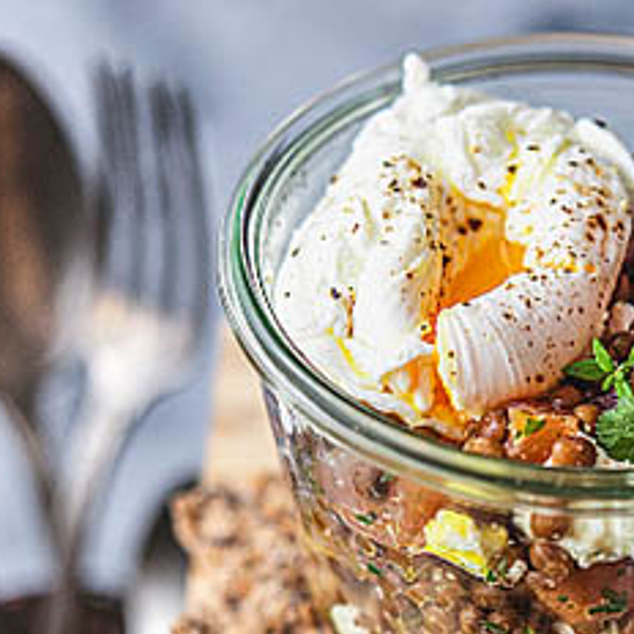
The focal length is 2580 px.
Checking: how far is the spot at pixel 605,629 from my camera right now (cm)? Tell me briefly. The spot at pixel 605,629 has a depth from the camera of 36.8 centimetres.
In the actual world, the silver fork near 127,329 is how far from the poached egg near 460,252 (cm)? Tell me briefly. The silver fork near 127,329 and the poached egg near 460,252 are 20.9 centimetres apart.
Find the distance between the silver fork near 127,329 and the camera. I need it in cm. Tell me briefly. The distance from the camera to the silver fork near 127,329 is 57.0 centimetres.
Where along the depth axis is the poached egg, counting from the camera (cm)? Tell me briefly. Measured from the camera, the poached egg is 37.6 centimetres away.
